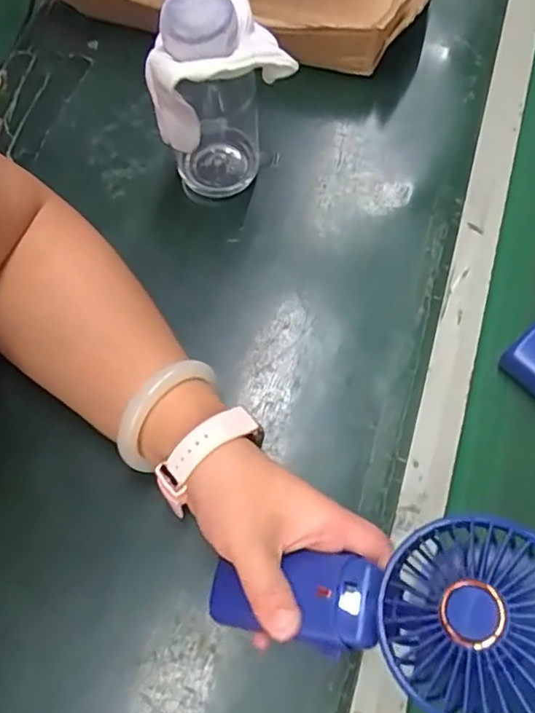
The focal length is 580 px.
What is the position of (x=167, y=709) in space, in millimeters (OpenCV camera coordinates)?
(-58, 204, 342)

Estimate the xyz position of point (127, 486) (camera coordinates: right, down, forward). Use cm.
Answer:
(-9.1, 8.5, 38.2)

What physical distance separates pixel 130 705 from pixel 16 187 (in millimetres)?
311

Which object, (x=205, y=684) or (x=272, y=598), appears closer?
(x=272, y=598)

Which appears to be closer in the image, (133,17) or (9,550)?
(9,550)

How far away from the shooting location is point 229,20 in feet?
1.033

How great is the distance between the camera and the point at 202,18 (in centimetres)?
31.6

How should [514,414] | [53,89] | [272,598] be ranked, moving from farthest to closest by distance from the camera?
[53,89] → [514,414] → [272,598]

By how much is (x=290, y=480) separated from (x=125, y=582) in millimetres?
134

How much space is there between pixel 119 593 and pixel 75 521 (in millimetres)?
53

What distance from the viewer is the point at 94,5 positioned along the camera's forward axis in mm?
455

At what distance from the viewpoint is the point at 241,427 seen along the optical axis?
1.105 ft

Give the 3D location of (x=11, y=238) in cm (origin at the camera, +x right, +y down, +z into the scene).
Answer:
(-14.5, -6.7, 32.7)

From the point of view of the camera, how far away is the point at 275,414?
1.306 feet

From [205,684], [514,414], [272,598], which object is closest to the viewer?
[272,598]

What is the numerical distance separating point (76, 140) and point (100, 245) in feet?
0.421

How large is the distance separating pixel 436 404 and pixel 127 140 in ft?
1.046

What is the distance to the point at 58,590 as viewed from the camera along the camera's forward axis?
36.2 centimetres

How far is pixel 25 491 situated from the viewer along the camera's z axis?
1.221 feet

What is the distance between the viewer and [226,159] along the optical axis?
44.6cm

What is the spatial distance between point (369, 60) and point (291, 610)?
15.63 inches

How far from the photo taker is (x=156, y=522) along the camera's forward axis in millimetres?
378

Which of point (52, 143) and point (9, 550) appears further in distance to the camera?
point (52, 143)
